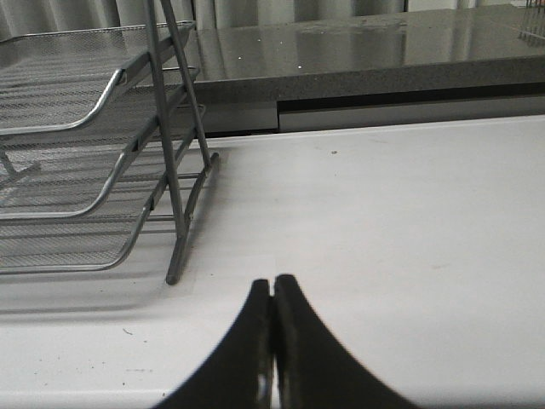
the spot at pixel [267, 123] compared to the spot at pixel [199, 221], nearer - The spot at pixel [199, 221].
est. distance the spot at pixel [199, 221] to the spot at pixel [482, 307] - 296mm.
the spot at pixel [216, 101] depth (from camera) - 687mm.
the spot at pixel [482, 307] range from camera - 337mm.
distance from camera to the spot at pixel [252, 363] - 73mm.
